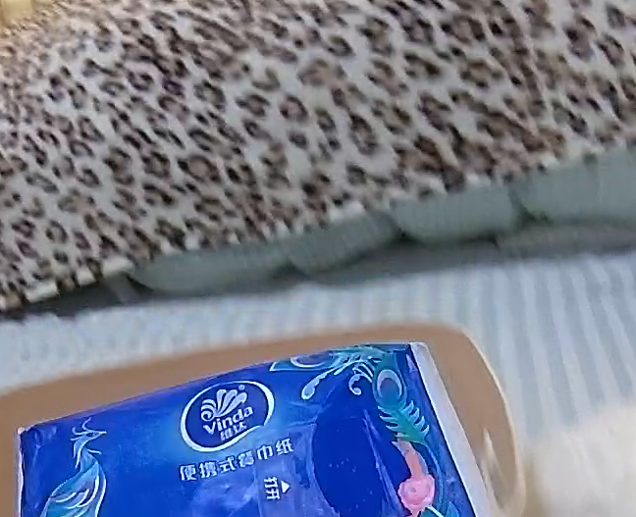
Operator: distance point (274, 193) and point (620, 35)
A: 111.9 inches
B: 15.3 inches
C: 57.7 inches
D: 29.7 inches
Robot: B
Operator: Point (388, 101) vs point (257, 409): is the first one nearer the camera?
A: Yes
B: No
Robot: B
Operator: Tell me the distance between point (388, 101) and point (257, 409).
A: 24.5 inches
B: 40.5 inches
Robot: A
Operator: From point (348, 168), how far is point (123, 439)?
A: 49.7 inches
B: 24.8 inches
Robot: B
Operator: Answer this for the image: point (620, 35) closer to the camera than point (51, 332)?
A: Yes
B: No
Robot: A
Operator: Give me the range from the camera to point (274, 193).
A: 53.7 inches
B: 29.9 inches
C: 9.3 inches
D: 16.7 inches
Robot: B
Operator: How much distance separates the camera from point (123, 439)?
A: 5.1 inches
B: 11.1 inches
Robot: A
